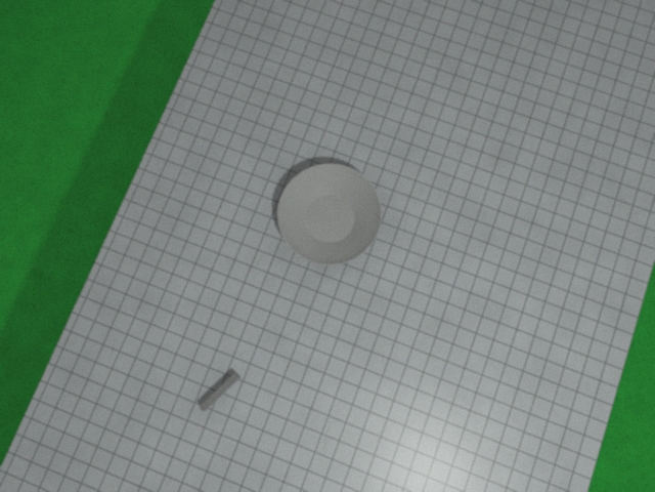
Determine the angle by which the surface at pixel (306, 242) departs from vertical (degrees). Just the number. 52
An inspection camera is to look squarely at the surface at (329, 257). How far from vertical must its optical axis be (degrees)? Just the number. 43
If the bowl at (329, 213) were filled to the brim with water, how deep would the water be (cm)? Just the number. 3.0
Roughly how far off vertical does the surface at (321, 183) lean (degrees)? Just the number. 52
